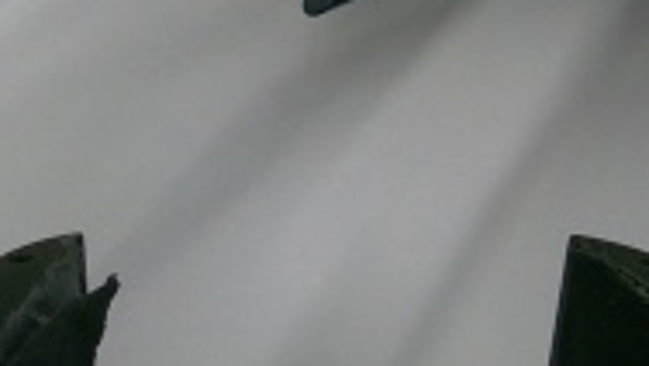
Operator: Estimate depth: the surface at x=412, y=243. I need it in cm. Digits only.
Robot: 22.8
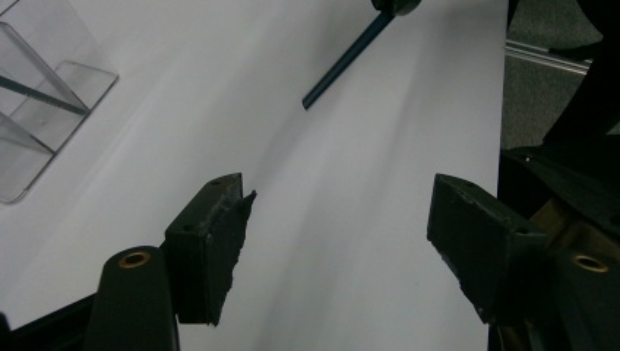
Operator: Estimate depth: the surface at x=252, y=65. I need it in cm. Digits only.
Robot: 28.1
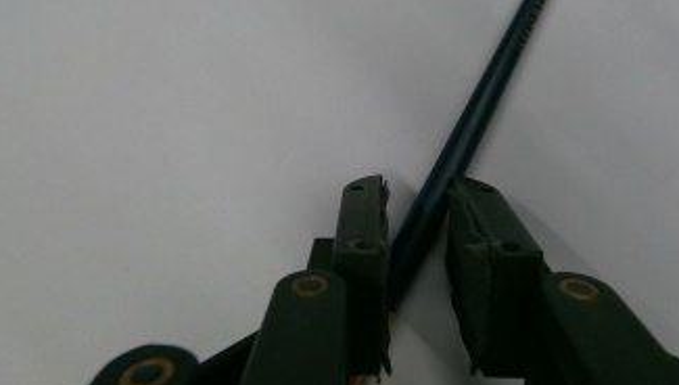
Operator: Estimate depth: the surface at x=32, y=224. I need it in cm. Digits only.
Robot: 12.4
